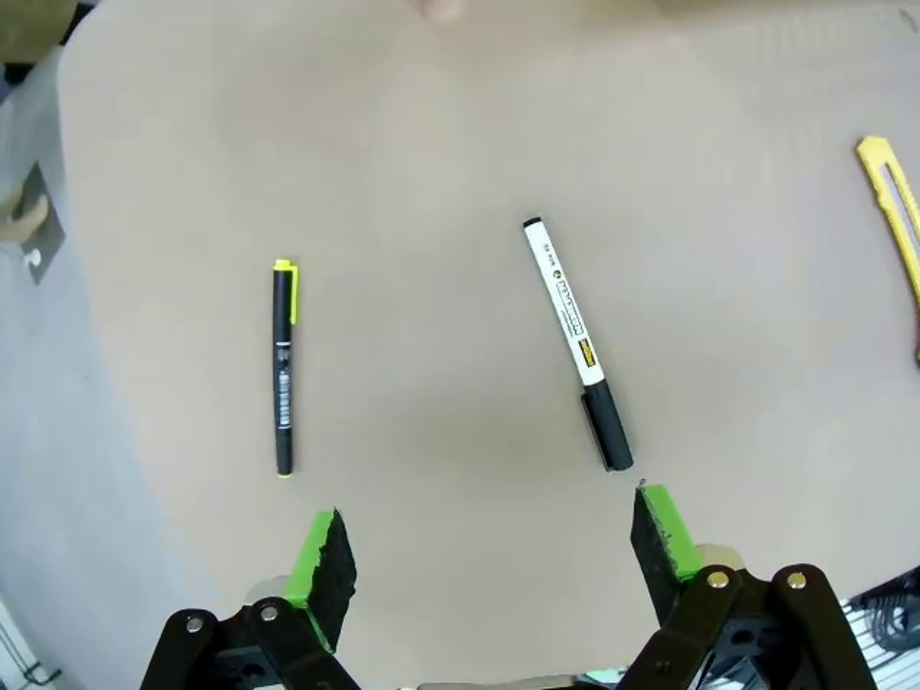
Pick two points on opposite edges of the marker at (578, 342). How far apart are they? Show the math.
Physical size ~ 14.3 cm
Opposite edges: (536, 219), (621, 469)
Apparent size = sqrt((621 - 536)**2 + (469 - 219)**2) = 264 px
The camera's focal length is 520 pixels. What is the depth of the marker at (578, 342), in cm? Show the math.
Depth = focal length * physical size / apparent size = 520 * 14.3 / 264 = 28.2 cm
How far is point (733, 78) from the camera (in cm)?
22.5
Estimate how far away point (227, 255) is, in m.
0.299
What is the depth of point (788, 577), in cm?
8.6
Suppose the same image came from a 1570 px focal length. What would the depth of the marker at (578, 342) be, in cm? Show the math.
Depth = focal length * physical size / apparent size = 1570 * 14.3 / 264 = 85.0 cm
